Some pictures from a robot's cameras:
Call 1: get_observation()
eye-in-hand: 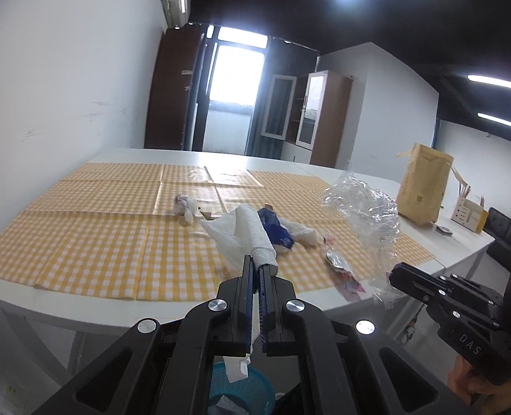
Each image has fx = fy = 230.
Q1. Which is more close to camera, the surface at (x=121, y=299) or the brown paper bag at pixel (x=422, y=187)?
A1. surface at (x=121, y=299)

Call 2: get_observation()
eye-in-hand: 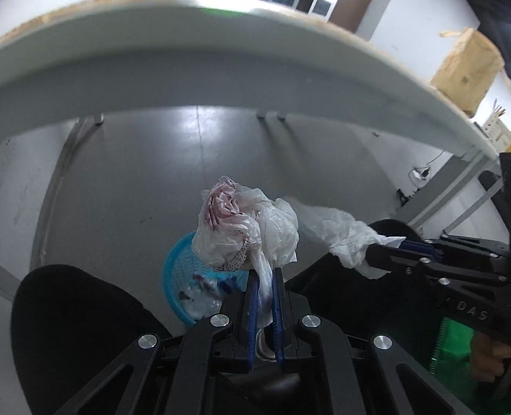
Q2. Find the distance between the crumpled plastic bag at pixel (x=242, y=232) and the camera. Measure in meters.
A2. 0.114

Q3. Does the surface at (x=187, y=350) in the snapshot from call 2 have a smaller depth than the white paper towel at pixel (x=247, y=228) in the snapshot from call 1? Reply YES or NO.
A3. YES.

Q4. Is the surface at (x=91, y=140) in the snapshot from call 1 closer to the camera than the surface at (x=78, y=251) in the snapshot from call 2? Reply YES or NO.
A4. NO.

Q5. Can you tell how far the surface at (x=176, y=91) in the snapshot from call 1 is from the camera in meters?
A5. 2.155

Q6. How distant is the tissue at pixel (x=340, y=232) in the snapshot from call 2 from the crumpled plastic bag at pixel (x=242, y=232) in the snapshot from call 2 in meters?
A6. 0.104

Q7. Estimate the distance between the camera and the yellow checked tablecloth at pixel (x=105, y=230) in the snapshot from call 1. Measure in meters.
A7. 0.397

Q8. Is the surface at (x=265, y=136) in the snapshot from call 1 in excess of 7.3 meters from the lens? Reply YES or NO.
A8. NO.

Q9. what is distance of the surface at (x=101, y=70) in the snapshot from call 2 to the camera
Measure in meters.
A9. 0.076

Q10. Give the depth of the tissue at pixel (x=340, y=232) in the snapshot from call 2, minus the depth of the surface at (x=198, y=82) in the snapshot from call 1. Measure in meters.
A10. -2.876

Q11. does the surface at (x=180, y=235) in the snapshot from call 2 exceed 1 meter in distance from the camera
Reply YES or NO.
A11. NO.

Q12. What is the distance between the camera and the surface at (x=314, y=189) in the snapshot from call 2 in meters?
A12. 1.118

